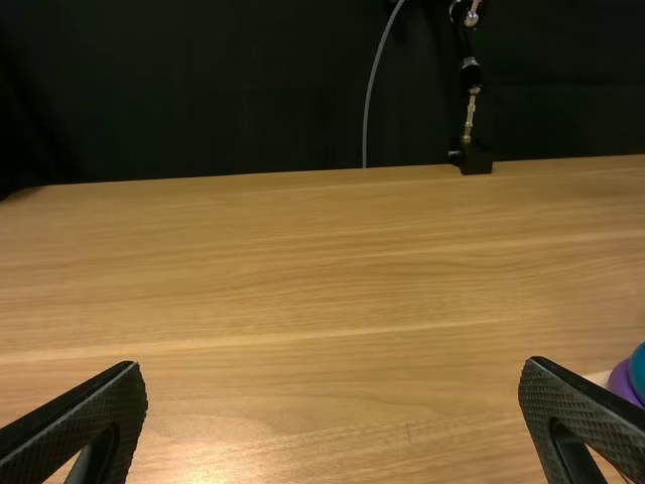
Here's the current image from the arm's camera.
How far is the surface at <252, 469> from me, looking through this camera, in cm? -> 22.1 centimetres
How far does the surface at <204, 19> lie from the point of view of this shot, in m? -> 0.573 metres
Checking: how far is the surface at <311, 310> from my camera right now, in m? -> 0.336 metres
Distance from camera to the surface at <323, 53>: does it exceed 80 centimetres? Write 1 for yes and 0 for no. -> 0
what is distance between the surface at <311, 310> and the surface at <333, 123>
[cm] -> 41.8 centimetres
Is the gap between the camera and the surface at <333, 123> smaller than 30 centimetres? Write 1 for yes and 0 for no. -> 0
